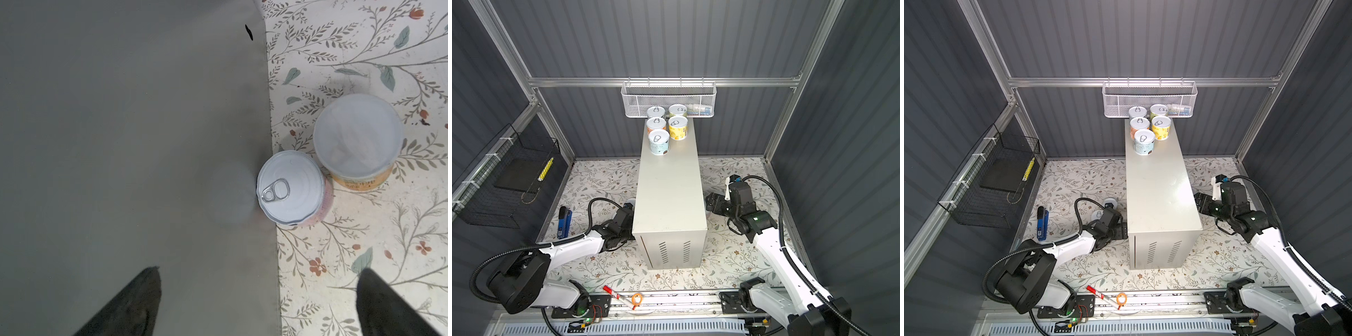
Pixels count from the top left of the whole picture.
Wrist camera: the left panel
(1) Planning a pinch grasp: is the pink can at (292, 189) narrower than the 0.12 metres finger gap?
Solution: yes
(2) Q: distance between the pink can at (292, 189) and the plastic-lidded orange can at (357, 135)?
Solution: roughly 0.082 metres
